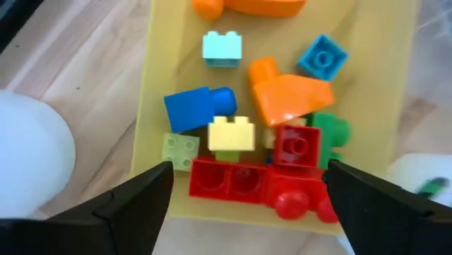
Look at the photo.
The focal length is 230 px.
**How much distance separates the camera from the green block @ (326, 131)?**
Close to 19.8 centimetres.

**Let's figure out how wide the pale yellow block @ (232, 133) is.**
I'd say 2.0 centimetres.

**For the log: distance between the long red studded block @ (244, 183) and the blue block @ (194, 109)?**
Just about 7.7 centimetres.

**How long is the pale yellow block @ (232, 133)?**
I'd put the pale yellow block @ (232, 133) at 3.4 centimetres.

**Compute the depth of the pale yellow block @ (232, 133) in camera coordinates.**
Depth: 16.6 centimetres.

